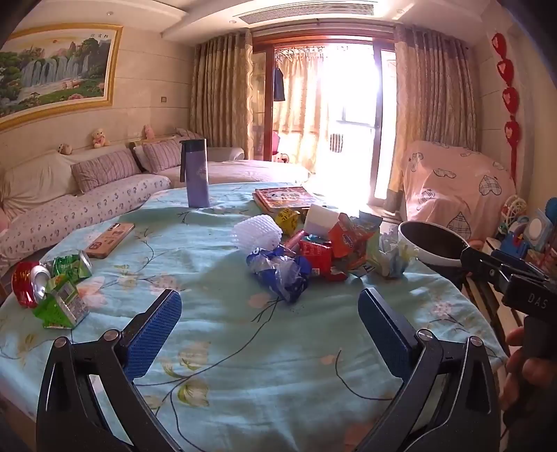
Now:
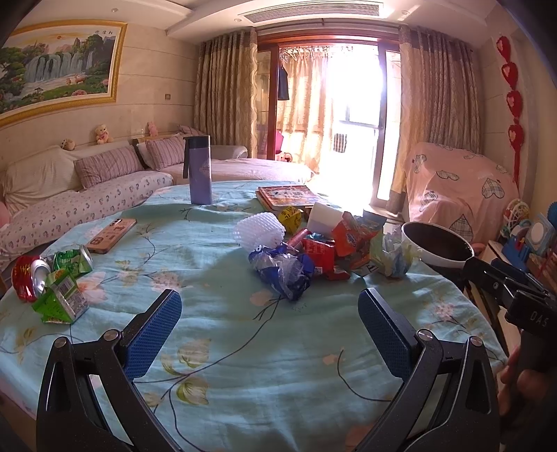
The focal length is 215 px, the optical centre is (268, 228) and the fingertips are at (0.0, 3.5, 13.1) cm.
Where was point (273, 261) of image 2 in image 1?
[271, 263]
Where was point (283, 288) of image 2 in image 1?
[280, 290]
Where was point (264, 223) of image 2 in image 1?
[261, 226]
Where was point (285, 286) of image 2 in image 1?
[282, 288]
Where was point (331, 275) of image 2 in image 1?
[329, 276]
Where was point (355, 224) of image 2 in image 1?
[351, 225]
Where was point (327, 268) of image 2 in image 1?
[324, 269]
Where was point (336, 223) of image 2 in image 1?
[332, 225]
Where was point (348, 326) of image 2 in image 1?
[346, 326]
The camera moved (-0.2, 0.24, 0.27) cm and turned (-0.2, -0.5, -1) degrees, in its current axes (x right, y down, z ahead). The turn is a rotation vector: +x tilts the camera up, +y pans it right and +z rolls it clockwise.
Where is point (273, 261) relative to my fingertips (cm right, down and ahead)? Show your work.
Same point in image 1: (271, 263)
Lens distortion: small
Corrected for the turn = (271, 263) rotated by (0.2, 0.5, 1) degrees = (272, 262)
Shift in x = 272 - 273 = -1 px, too small to triangulate
Depth ~ 27.2 cm
Right of the camera = (x - centre x) * depth / focal length = (273 - 268) * 27.2 / 215 = 0.6 cm
Down from the camera = (y - centre y) * depth / focal length = (261 - 228) * 27.2 / 215 = 4.2 cm
Offset = (right, down, depth) - fingertips = (0.6, 4.2, 27.2) - (0.0, 3.5, 13.1) = (0.6, 0.7, 14.1) cm
Would the fingertips close on that exact spot? no
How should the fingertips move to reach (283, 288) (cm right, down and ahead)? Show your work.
Same point in image 1: (280, 290)
Lens distortion: small
Corrected for the turn = (280, 290) rotated by (0.2, 0.5, 1) degrees = (281, 289)
Shift in x = 281 - 283 = -2 px, too small to triangulate
Depth ~ 24.7 cm
Right of the camera ~ 1.8 cm
Down from the camera ~ 7.1 cm
Offset = (right, down, depth) - fingertips = (1.8, 7.1, 24.7) - (0.0, 3.5, 13.1) = (1.8, 3.6, 11.6) cm
Would the fingertips close on that exact spot? no
